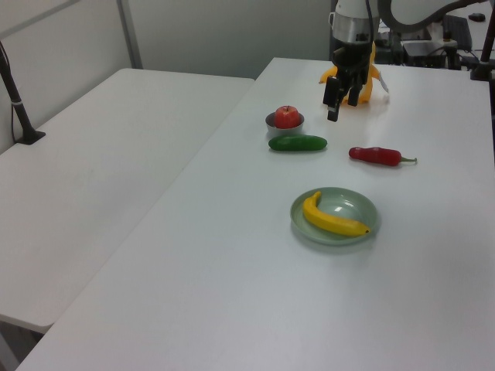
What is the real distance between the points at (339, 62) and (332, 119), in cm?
12.0
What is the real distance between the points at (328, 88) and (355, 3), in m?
0.169
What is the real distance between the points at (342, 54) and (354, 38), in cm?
4.5
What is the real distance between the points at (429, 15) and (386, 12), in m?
0.069
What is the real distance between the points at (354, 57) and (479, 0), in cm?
24.4
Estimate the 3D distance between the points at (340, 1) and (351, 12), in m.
0.034
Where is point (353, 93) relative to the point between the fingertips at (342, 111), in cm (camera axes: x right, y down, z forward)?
2.7, -4.4, 1.1
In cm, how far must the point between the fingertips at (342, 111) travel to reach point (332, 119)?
5.6
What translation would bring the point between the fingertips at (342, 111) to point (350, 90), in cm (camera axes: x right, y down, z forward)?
2.1, -5.1, 1.1
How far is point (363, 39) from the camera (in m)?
0.901
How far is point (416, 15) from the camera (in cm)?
77.5
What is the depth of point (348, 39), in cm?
91.5
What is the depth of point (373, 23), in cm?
89.7
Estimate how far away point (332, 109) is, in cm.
100.1
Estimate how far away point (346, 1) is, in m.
0.883
